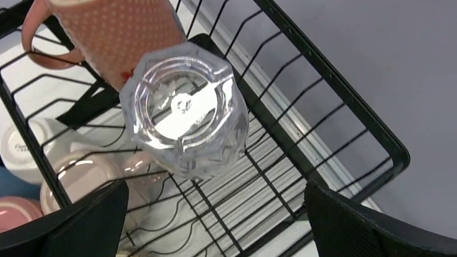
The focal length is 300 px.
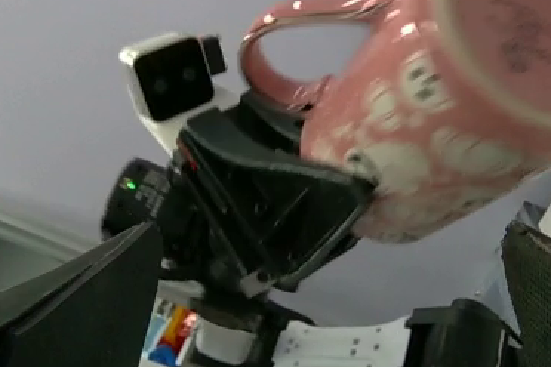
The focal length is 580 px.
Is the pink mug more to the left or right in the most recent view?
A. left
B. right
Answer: B. right
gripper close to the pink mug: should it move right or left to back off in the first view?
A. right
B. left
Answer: A. right
